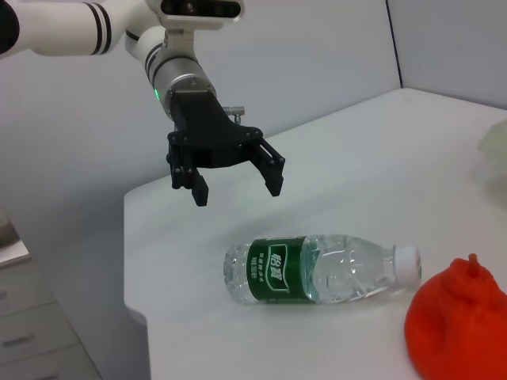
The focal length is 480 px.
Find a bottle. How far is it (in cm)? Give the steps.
Position in the image: (315, 268)
Edge pixels: (223, 272), (420, 265)
Size in the image = √((420 - 223)² + (272 - 265)²) = 197 px
Real size ≈ 18.0 cm
Depth = focal length · real size / size in the image = 480 · 18.0 / 197 = 43.9 cm
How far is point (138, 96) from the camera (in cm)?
84.7
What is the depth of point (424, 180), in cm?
60.3
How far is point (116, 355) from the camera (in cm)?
103.8
